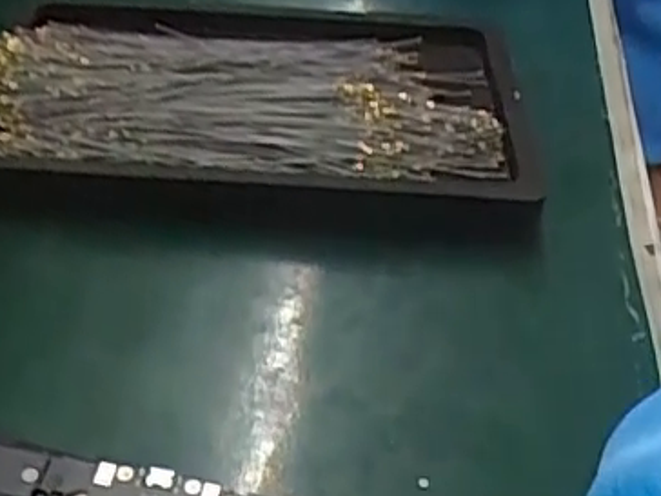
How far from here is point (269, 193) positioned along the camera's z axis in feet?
1.362

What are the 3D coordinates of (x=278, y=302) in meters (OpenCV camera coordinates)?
(-0.020, 0.021, 0.391)

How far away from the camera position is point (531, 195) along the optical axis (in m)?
0.425

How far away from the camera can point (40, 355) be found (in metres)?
0.364

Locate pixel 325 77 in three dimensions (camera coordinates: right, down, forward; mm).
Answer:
(-2, -82, 490)

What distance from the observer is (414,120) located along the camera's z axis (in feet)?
1.551

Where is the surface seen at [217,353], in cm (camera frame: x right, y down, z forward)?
(-4.2, 3.9, 37.2)

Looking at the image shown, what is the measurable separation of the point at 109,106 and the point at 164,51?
5.7 cm

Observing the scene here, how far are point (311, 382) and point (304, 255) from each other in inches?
3.06

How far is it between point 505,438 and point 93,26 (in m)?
0.297

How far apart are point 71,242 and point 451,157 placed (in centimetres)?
17.2

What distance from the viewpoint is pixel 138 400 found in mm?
356

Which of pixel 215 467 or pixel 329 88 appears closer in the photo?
pixel 215 467

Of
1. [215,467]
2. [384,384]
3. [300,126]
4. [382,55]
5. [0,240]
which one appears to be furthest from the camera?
[382,55]

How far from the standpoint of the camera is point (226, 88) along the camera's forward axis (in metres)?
0.466

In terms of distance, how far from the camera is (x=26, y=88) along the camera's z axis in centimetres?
45.8

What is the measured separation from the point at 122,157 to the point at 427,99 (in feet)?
0.486

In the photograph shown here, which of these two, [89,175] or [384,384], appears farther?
[89,175]

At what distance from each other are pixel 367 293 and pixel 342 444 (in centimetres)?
7.9

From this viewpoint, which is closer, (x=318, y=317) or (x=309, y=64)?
(x=318, y=317)

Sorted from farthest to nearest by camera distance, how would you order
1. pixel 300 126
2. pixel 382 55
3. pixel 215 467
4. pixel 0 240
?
pixel 382 55, pixel 300 126, pixel 0 240, pixel 215 467

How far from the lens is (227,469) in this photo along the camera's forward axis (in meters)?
0.328

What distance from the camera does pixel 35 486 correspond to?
28.1 cm
